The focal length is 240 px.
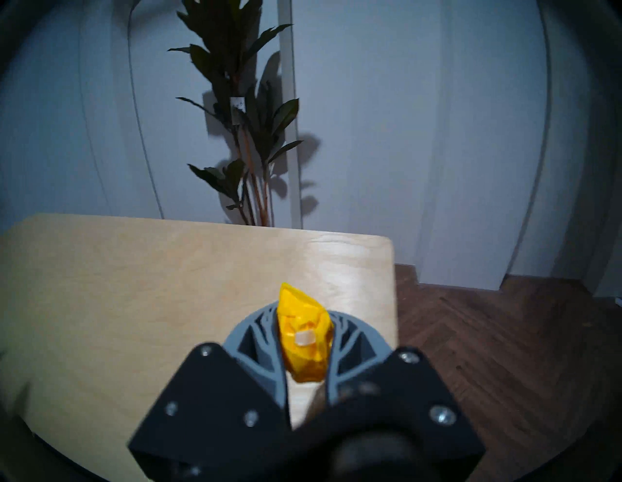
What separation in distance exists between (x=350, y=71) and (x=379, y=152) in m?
0.464

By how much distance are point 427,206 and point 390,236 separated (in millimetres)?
306

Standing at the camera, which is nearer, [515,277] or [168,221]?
[168,221]

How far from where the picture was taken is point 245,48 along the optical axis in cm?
103.8

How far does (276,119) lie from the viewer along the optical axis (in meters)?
1.153

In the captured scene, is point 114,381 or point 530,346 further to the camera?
point 530,346

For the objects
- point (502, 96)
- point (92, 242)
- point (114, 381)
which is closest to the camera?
point (114, 381)

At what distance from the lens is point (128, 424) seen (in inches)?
4.95

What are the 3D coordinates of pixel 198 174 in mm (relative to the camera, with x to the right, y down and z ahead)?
(-568, -345, 1189)

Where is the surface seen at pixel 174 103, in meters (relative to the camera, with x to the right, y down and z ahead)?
(-0.936, -0.969, 1.502)

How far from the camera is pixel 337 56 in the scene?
45.48 inches

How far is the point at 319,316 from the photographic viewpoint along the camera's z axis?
9.5cm

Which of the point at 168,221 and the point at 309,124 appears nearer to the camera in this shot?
the point at 168,221

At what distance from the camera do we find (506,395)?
0.732 meters

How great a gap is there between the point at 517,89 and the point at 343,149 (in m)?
0.927

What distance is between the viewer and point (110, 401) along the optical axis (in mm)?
138

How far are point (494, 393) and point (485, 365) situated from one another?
13.6cm

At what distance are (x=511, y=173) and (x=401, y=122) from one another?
0.613 meters

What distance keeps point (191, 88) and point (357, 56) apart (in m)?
1.075

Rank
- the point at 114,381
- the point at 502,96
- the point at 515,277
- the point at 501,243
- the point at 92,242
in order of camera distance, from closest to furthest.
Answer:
the point at 114,381 < the point at 92,242 < the point at 502,96 < the point at 501,243 < the point at 515,277

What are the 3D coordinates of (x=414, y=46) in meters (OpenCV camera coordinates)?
(0.542, -0.985, 1.026)

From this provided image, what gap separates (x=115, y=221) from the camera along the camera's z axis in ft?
1.523

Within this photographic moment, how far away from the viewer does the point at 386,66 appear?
3.651 feet
